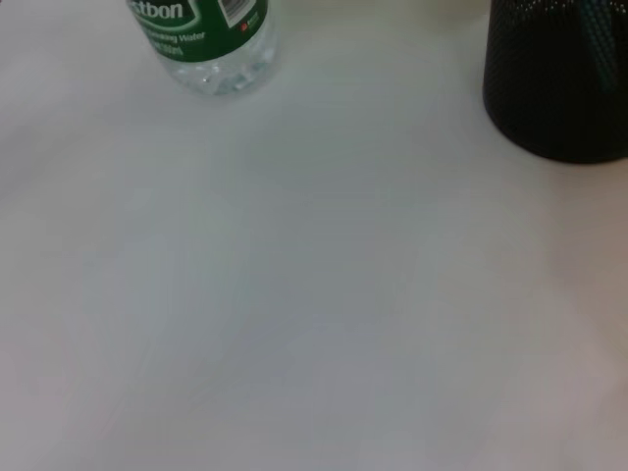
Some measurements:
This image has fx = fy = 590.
Along the viewing direction, how far away is point column 6, row 190?
29.8 cm
Along the viewing direction, how far away is point column 303, row 325?
23.7 cm
Along the viewing direction, how far away is point column 574, row 248?
23.1 cm
Along the viewing direction, how far away is point column 18, row 421?
24.0 cm
Along the viewing direction, how far away is point column 99, row 365?
24.5 cm
Along the viewing direction, how far away is point column 546, row 328?
21.9 cm
Tell me how far into the scene point column 437, row 108 sits, measured from the camera.
27.3 cm
